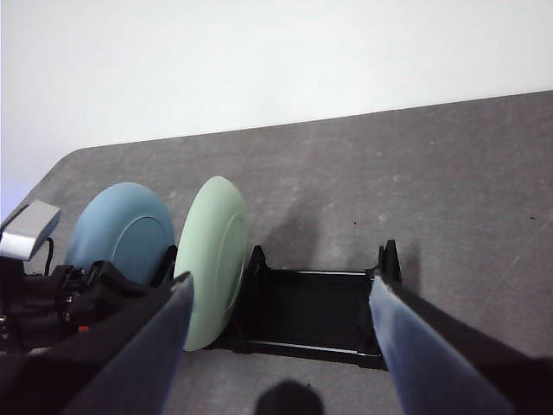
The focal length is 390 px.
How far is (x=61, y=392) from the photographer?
0.06 m

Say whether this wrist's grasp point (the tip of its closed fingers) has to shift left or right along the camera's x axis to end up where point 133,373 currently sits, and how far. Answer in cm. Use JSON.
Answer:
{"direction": "left", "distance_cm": 3.3}

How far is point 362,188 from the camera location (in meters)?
0.63

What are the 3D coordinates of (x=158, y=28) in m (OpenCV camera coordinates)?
(-0.241, -0.345, 0.757)

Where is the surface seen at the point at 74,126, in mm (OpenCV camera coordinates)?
(-528, -201, 991)

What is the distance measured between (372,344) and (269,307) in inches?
5.89

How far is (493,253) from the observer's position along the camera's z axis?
0.48 m

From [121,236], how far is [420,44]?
1.867ft

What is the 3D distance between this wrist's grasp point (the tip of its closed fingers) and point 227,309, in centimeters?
30.8

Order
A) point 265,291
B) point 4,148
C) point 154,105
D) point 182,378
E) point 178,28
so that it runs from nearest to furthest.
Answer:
point 182,378 < point 265,291 < point 178,28 < point 154,105 < point 4,148

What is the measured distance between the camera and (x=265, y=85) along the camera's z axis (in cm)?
79.0

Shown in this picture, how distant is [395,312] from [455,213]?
0.48 meters

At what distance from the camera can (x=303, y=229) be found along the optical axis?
0.60 meters

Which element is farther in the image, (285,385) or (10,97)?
(10,97)

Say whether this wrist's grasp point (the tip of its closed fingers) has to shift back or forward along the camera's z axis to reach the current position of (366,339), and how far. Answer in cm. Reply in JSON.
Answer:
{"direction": "forward", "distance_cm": 28.9}

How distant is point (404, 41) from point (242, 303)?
0.52 metres

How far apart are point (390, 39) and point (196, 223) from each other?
20.12 inches

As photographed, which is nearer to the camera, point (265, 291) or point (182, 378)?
point (182, 378)

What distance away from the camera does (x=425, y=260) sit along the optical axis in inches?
19.78

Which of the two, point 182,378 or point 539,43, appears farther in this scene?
point 539,43

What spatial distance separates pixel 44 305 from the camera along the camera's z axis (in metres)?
0.36

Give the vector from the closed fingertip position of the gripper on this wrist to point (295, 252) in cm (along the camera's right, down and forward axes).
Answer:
(1.9, 4.2, 44.4)

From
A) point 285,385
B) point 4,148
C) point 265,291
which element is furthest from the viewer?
point 4,148

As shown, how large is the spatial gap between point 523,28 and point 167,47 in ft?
2.08

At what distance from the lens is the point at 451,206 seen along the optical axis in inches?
21.71

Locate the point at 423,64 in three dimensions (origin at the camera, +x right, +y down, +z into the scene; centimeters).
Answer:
(24.8, -25.1, 69.2)

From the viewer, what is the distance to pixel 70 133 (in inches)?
39.84
